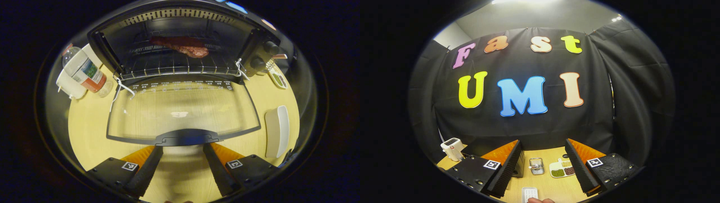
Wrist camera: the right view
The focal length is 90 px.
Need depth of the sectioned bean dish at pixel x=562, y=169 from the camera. The depth is 373 millimeters.
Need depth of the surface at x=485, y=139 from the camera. The depth is 594 millimeters.
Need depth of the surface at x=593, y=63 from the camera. The depth is 659 millimeters.
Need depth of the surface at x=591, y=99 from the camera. The depth is 679 millimeters.
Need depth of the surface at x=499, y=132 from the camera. The depth is 617 millimeters.
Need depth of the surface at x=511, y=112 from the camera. The depth is 631 millimeters.
